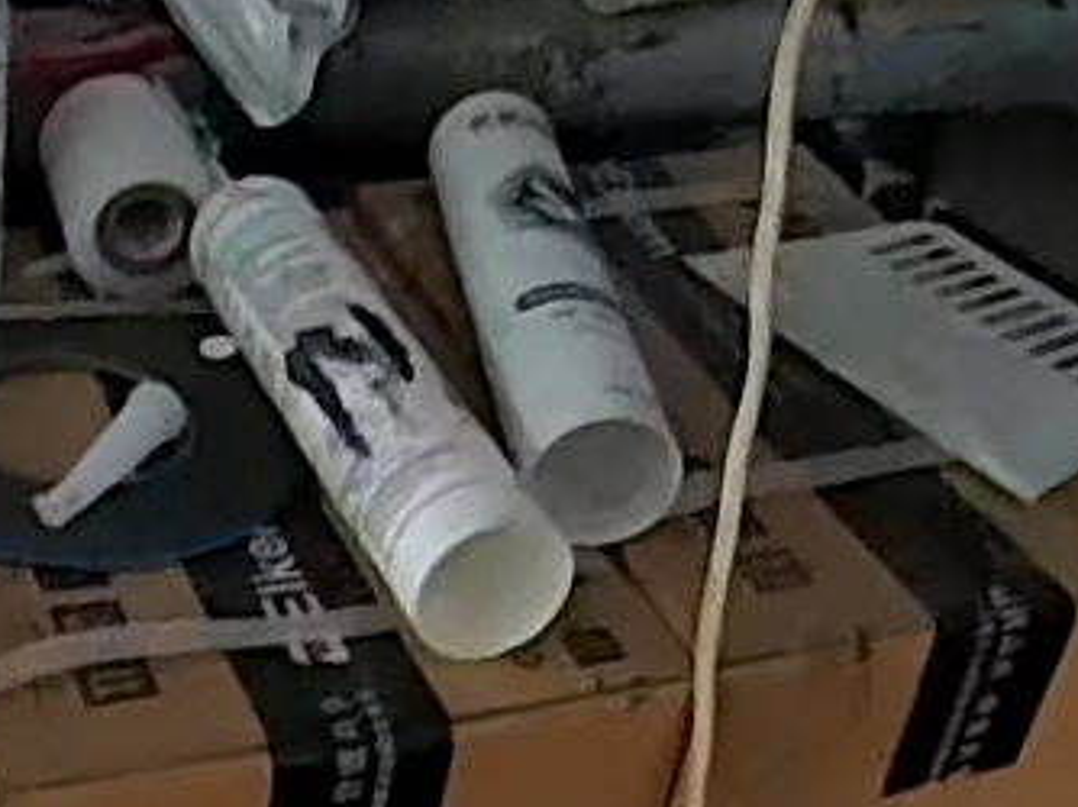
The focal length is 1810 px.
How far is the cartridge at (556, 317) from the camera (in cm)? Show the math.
Endpoints: (464, 98), (628, 539)
True size ≈ 16.0 cm
Size in the image = √((628 − 464)² + (539 − 98)²) = 471 px
Depth = focal length × true size ÷ size in the image = 1810 × 16.0 ÷ 471 = 61.5 cm
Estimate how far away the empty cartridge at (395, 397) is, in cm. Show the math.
Endpoints: (211, 192), (530, 642)
True size ≈ 17.5 cm
Size in the image = √((530 − 211)² + (642 − 192)²) = 552 px
Depth = focal length × true size ÷ size in the image = 1810 × 17.5 ÷ 552 = 57.4 cm
